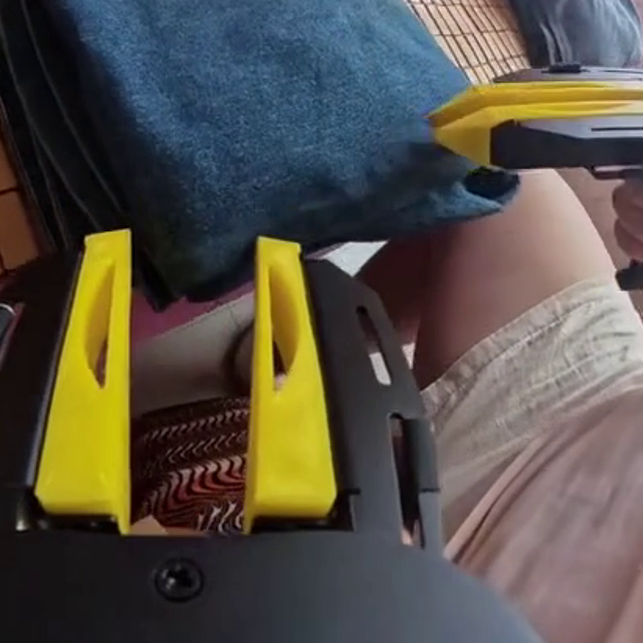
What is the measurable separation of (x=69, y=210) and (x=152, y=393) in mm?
810

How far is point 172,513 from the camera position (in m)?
0.488

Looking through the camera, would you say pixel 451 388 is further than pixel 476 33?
No

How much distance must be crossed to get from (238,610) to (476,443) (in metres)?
0.355

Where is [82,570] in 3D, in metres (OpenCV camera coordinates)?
(-0.028, 0.034, 0.048)

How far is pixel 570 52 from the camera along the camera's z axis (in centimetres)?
68.3

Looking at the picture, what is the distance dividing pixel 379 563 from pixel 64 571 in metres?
0.042

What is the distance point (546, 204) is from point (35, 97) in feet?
1.892

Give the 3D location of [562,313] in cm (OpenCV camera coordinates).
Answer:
(24.4, 0.1, 42.4)

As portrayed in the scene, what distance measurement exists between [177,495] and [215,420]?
0.938 ft

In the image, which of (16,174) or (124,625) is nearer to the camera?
(124,625)

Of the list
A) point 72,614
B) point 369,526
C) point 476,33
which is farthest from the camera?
point 476,33

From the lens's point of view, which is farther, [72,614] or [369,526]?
[369,526]

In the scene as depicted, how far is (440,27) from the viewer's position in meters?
0.543

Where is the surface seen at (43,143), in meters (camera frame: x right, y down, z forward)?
(-0.173, -0.110, 0.222)

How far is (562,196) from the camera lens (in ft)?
1.812

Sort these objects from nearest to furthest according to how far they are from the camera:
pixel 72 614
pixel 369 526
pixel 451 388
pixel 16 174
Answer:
1. pixel 72 614
2. pixel 369 526
3. pixel 16 174
4. pixel 451 388

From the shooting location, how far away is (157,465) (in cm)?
61.1

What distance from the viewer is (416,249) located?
0.692 meters

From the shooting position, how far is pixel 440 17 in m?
0.549

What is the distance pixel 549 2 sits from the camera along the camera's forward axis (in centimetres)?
64.4

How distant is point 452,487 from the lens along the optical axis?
344 millimetres
